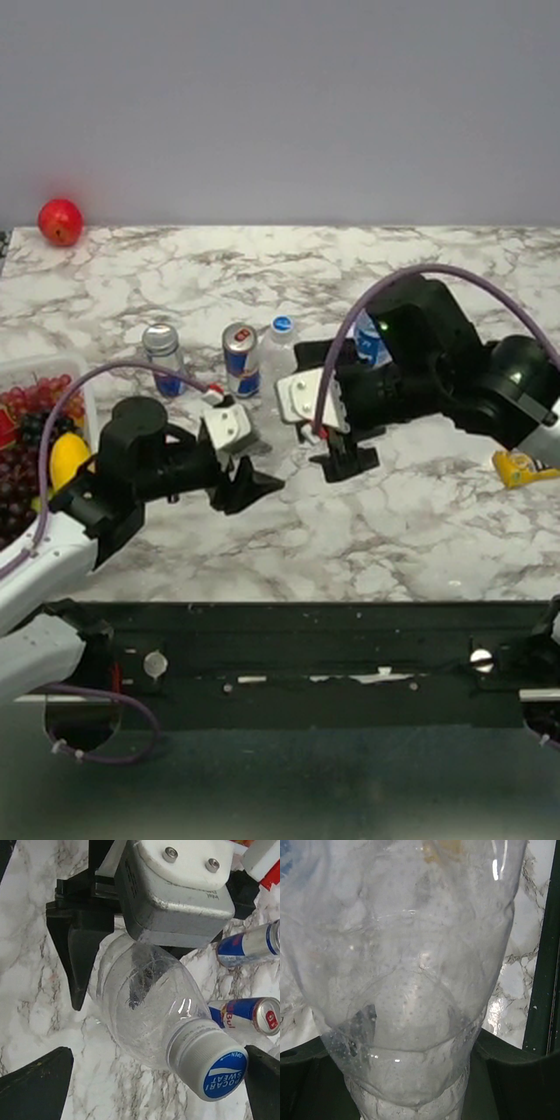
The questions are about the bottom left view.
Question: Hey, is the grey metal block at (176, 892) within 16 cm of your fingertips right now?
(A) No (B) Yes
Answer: (B)

